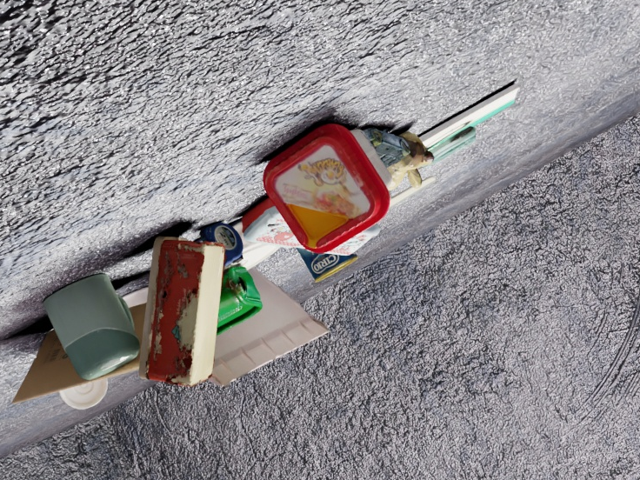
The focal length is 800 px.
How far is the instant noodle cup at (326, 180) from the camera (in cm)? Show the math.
Edges: (298, 140), (360, 232)
Real size ≈ 12.2 cm
Apparent size = sqrt((360 - 298)^2 + (232 - 140)^2) = 111 px
Distance from the camera = focal length * real size / apparent size = 800 * 12.2 / 111 = 87.9 cm
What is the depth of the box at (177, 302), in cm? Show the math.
Edges: (192, 241), (173, 384)
Real size ≈ 17.0 cm
Apparent size = sqrt((192 - 173)^2 + (384 - 241)^2) = 144 px
Distance from the camera = focal length * real size / apparent size = 800 * 17.0 / 144 = 94.4 cm
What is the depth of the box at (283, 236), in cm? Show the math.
Edges: (251, 218), (376, 235)
Real size ≈ 17.1 cm
Apparent size = sqrt((376 - 251)^2 + (235 - 218)^2) = 126 px
Distance from the camera = focal length * real size / apparent size = 800 * 17.1 / 126 = 108.6 cm
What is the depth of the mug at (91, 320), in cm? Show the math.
Edges: (73, 282), (116, 369)
Real size ≈ 11.8 cm
Apparent size = sqrt((116 - 73)^2 + (369 - 282)^2) = 97 px
Distance from the camera = focal length * real size / apparent size = 800 * 11.8 / 97 = 97.3 cm
